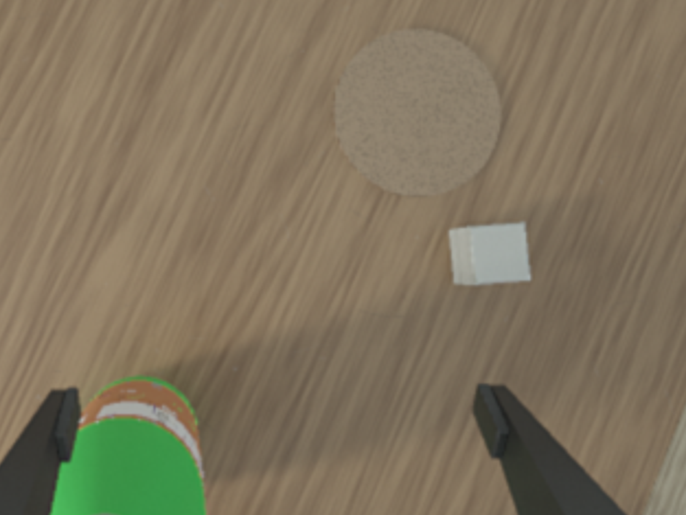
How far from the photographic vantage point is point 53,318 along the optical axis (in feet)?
1.206

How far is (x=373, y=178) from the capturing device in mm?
401

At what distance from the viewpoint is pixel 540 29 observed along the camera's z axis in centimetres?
42.7

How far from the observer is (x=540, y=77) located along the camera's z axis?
42.7 centimetres

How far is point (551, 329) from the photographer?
42.4cm

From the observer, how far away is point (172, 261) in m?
0.381

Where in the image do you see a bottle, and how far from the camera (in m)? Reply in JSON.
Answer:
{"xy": [123, 496], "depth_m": 0.223}

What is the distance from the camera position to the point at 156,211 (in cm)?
38.0

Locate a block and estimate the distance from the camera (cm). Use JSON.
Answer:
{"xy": [489, 255], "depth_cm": 38.7}

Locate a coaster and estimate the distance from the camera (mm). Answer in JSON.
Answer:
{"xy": [417, 112], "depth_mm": 407}

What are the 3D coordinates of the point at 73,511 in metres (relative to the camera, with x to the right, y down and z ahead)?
(-0.082, 0.077, 0.219)

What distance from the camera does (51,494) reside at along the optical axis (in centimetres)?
13.9
